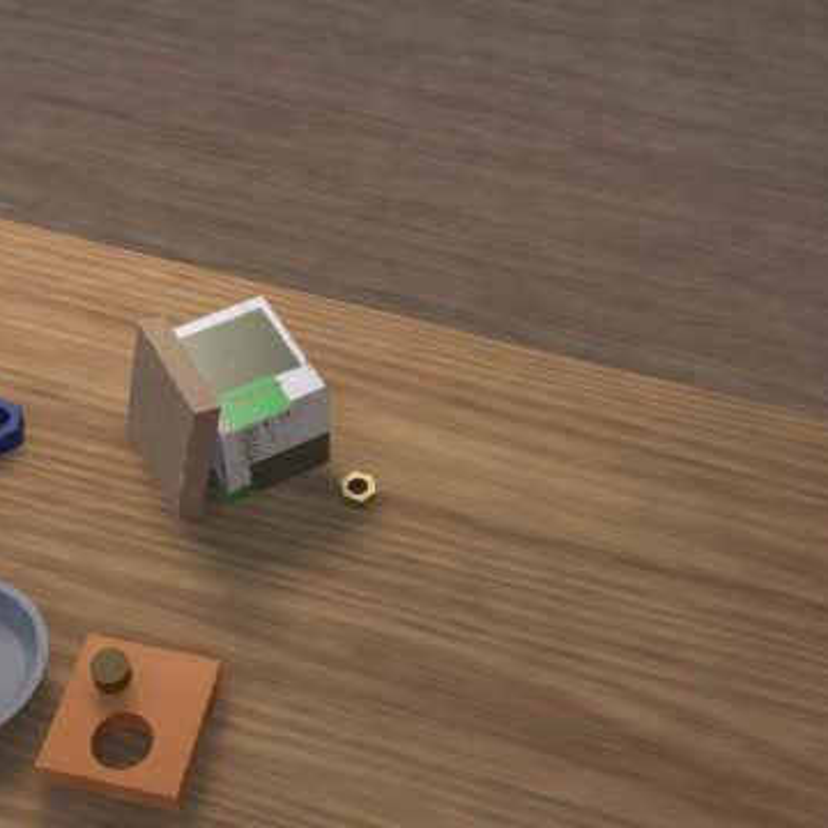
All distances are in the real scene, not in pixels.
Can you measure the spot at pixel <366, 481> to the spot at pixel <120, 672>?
159 millimetres

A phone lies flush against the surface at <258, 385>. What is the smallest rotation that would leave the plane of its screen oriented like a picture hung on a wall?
90°

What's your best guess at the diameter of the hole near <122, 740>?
27 millimetres

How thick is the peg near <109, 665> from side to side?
17 millimetres

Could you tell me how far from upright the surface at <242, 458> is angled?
0°

